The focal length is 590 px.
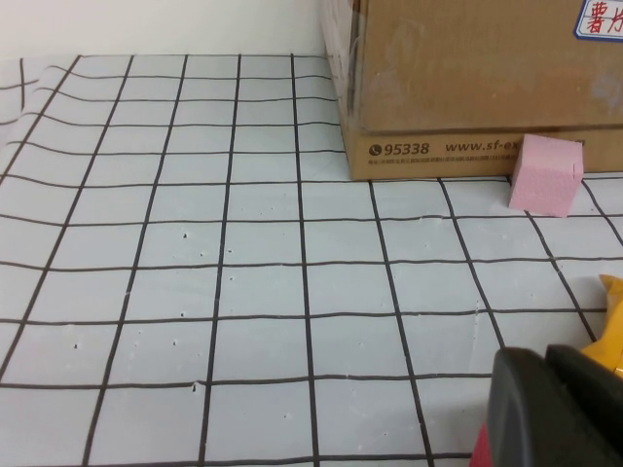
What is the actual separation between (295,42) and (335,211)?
24.4 cm

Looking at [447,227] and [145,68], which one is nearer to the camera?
[447,227]

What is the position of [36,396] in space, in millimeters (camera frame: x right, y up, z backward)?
(-125, -71, -272)

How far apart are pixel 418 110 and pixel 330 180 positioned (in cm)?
7.6

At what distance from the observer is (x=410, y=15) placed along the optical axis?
320 mm

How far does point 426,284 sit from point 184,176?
18.3cm

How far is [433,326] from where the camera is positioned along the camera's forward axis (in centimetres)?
30.2

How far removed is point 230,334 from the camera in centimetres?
29.8

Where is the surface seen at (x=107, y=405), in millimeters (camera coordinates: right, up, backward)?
(-91, -74, -268)

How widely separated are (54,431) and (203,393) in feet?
0.214

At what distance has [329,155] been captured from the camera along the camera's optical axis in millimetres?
423

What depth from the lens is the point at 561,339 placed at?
0.295 m

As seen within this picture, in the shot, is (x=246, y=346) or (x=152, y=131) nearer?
(x=246, y=346)

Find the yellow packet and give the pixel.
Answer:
(613,322)

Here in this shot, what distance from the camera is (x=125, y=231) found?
360mm

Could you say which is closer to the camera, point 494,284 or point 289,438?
point 289,438

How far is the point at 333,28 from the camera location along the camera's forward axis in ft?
1.519

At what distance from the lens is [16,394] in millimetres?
272
